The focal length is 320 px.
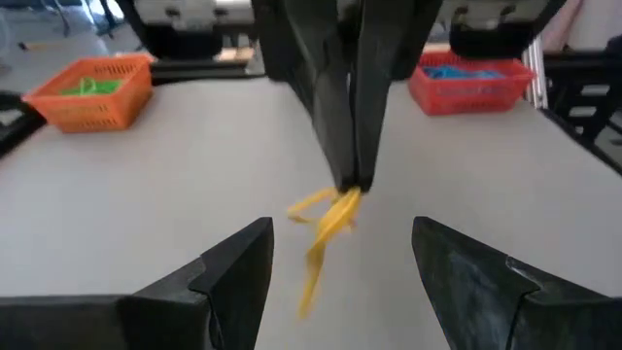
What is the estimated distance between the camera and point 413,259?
265 mm

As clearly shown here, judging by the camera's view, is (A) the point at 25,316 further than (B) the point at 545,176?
No

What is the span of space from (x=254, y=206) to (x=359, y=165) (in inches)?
8.68

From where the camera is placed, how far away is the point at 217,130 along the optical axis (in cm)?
42.4

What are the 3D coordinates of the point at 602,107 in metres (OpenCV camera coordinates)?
(0.517, -0.128, 0.559)

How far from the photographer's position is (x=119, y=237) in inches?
11.34

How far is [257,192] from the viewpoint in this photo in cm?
33.2

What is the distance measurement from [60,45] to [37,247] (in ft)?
13.435

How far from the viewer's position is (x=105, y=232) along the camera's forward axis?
0.959 ft

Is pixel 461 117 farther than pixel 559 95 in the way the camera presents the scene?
No

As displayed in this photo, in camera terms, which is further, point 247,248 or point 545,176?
point 545,176

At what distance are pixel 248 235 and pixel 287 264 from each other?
0.598 feet

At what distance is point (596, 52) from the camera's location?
542 millimetres

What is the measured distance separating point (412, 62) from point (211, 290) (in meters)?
0.114

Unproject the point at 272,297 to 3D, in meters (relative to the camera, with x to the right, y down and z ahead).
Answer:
(-0.032, 0.092, 0.241)

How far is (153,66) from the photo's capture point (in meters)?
0.554

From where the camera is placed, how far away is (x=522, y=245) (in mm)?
273

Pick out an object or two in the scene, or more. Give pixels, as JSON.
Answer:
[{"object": "yellow rubber band", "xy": [326, 226]}]
